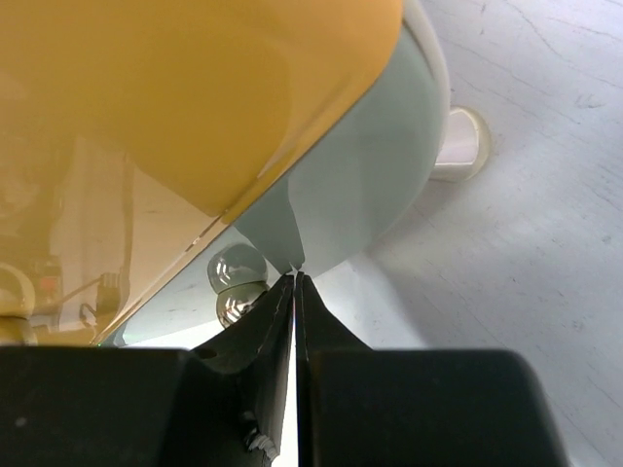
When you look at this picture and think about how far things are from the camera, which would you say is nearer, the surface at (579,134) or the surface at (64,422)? surface at (64,422)
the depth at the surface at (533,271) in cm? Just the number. 12
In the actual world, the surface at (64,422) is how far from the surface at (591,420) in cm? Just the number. 14
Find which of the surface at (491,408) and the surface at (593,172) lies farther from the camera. surface at (593,172)
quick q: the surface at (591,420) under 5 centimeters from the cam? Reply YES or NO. NO
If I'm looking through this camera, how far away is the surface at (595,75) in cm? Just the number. 11
